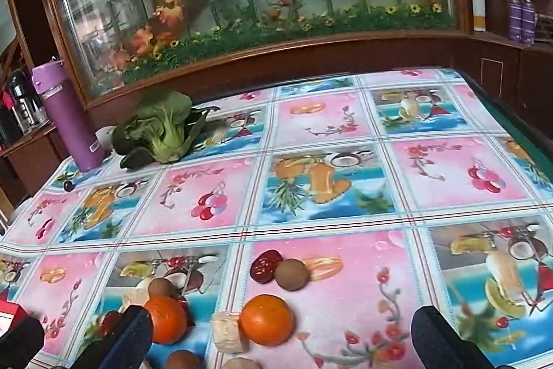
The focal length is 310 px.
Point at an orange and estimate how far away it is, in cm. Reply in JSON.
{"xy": [265, 318], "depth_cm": 17.6}
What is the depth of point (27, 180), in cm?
129.6
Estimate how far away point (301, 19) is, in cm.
106.2
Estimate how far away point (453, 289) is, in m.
0.188
